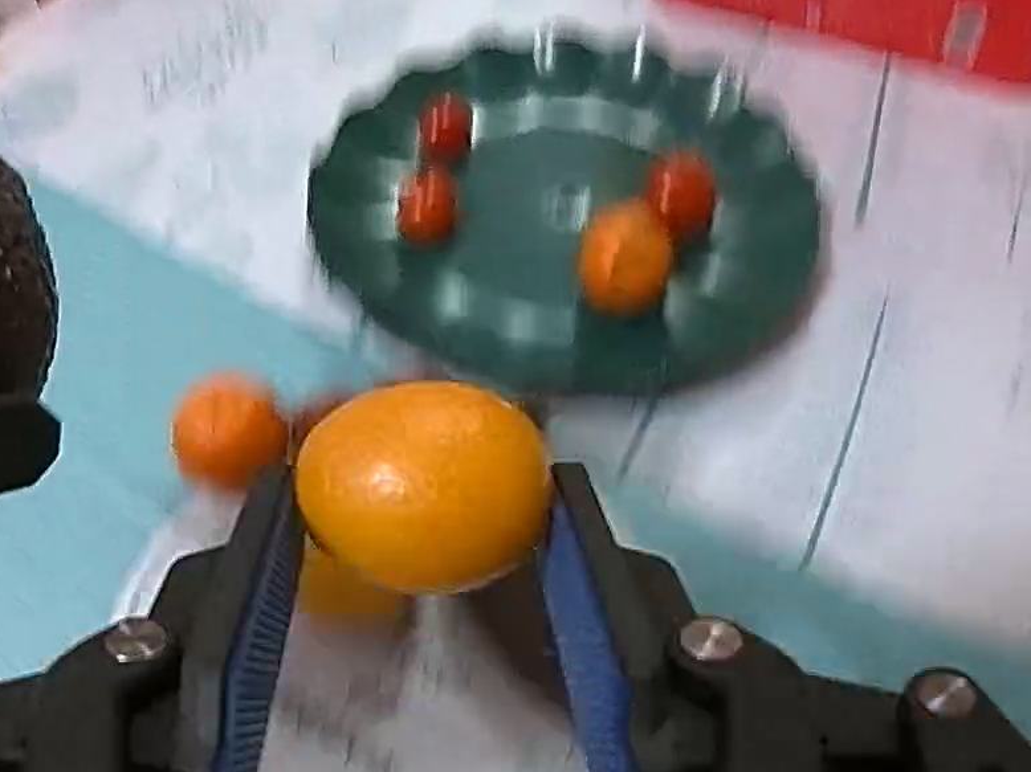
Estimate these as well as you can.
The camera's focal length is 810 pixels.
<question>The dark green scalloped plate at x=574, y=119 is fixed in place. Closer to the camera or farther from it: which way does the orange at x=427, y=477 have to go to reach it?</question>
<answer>Farther.</answer>
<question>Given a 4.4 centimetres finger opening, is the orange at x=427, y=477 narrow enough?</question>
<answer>Yes.</answer>
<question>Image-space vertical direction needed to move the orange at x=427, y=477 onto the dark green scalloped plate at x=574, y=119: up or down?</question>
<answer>Up.</answer>
